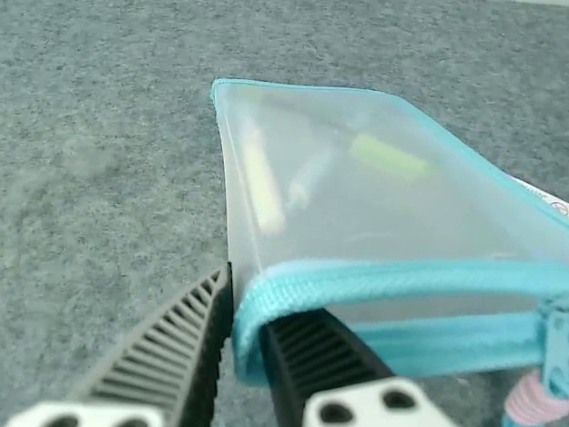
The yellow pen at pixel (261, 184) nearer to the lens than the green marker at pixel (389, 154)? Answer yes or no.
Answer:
Yes
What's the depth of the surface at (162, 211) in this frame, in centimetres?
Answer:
It's roughly 22.6 centimetres from the lens.
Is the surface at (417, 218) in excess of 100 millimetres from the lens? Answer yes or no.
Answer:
Yes
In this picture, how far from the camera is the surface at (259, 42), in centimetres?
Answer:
I'd estimate 30.4 centimetres.
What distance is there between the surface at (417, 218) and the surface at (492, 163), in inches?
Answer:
It comes to 3.3 inches.
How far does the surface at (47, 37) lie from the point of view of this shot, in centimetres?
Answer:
It's 30.0 centimetres away.
